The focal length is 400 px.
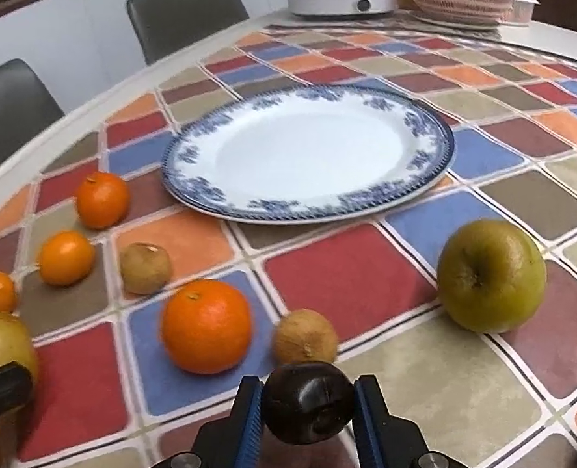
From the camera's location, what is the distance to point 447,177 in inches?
10.20

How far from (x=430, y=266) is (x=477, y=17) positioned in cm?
68.3

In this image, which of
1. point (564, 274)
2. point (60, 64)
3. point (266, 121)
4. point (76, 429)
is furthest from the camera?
point (60, 64)

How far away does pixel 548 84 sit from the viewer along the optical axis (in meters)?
0.417

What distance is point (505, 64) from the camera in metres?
0.477

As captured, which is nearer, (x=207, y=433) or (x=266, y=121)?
(x=207, y=433)

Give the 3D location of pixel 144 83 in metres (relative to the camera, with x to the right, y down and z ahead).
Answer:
(-0.212, -0.226, 0.539)

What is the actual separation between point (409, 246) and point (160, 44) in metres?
0.856

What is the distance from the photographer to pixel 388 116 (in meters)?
0.325

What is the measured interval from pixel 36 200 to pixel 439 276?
0.336 metres

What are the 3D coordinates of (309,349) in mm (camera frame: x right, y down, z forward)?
(8, 43, 145)

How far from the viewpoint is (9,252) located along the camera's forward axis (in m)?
0.261

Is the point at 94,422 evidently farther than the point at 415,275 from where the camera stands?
No

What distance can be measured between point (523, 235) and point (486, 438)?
0.083 metres

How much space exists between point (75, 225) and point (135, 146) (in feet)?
0.391

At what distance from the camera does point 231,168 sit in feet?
0.952

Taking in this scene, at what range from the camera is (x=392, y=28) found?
65.9 centimetres

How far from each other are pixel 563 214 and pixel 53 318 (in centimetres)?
32.2

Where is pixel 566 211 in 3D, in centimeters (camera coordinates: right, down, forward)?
(18.3, -2.0, 22.0)

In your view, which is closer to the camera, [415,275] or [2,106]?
[415,275]

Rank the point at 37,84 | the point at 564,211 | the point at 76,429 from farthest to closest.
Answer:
the point at 37,84, the point at 564,211, the point at 76,429

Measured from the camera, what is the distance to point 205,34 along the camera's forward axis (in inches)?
36.57

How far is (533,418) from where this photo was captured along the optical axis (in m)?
0.126
